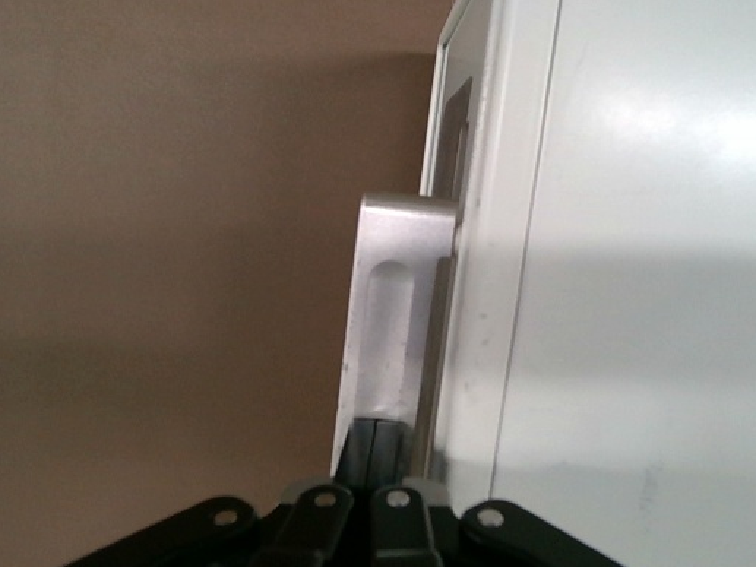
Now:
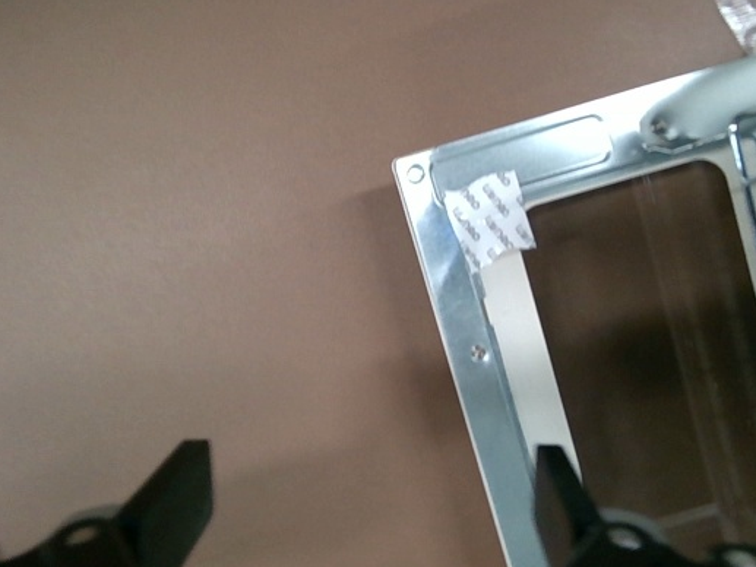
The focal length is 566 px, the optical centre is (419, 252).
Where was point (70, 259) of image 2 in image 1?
out of view
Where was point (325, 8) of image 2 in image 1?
out of view
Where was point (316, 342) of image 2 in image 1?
[31, 132]
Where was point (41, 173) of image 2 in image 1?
out of view
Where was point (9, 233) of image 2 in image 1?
out of view
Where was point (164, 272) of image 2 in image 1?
out of view
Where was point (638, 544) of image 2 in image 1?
on the gripper
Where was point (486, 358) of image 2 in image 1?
moved
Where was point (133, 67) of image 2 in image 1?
out of view
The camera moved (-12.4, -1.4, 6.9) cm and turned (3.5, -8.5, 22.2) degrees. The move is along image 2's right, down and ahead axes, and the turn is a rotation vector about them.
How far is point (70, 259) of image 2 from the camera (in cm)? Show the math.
In image 1: out of view, so can't triangulate
Depth ≈ 27.0 cm
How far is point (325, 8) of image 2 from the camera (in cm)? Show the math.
In image 1: out of view, so can't triangulate
Depth ≈ 26.4 cm
